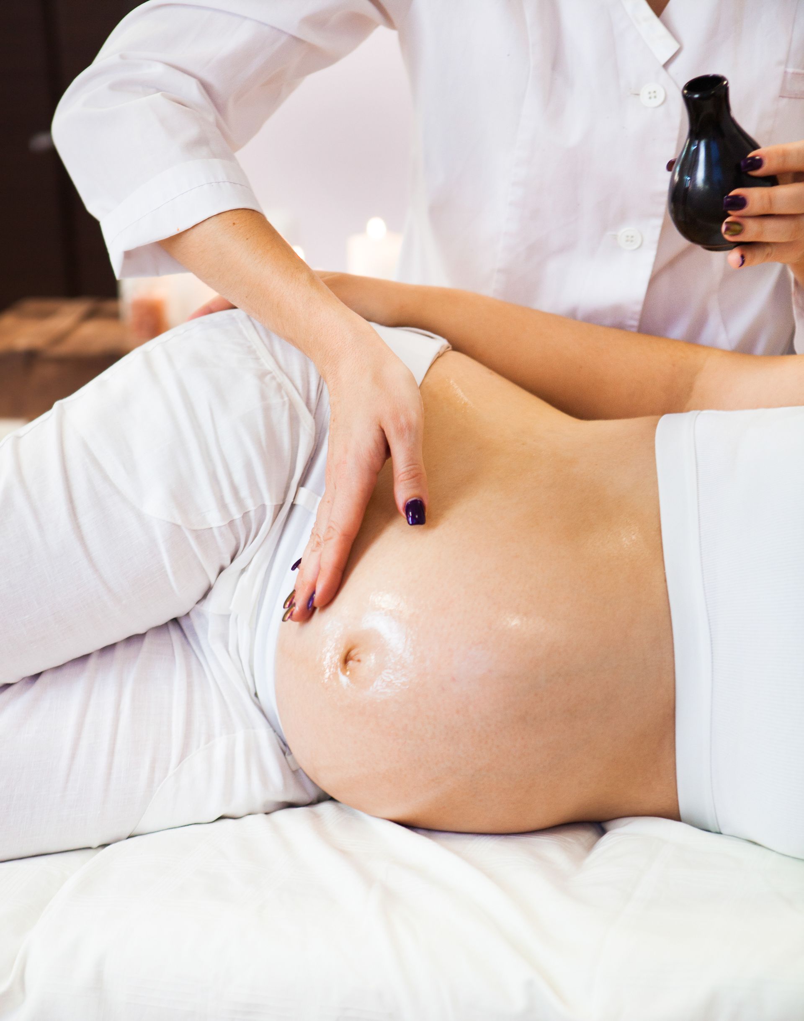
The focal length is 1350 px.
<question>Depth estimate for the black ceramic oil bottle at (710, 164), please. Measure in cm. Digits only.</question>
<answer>98.2</answer>
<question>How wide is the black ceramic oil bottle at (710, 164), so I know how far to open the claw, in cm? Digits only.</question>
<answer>7.5</answer>
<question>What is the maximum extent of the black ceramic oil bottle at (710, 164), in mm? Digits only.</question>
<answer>125</answer>
